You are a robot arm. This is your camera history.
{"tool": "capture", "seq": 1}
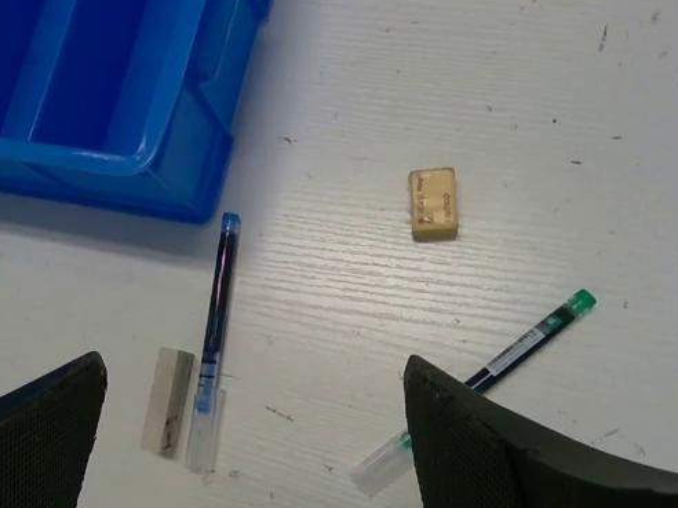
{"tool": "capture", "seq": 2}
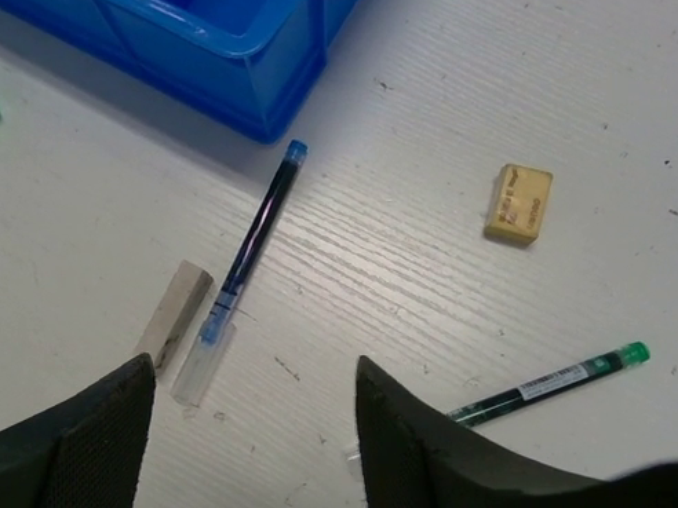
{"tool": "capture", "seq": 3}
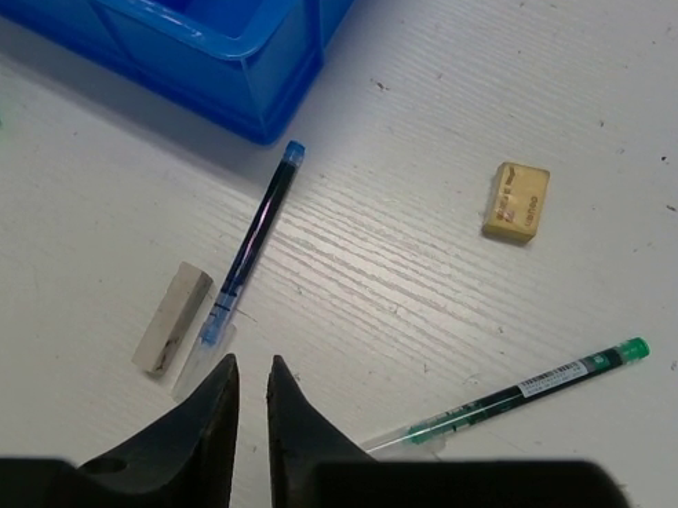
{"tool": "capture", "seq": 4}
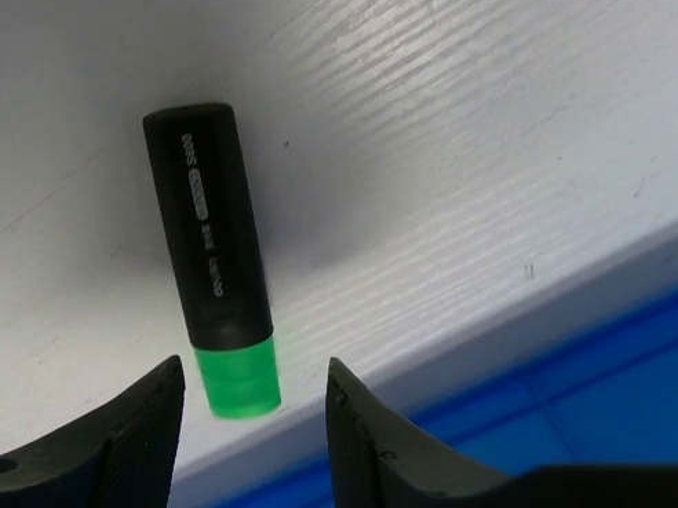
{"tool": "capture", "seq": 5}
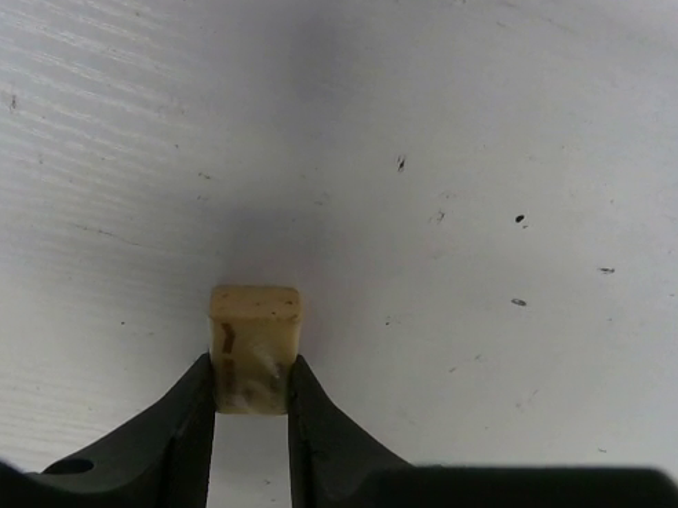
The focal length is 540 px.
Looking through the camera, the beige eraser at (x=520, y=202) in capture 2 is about 25 cm away.
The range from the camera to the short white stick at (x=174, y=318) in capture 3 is 25 cm.
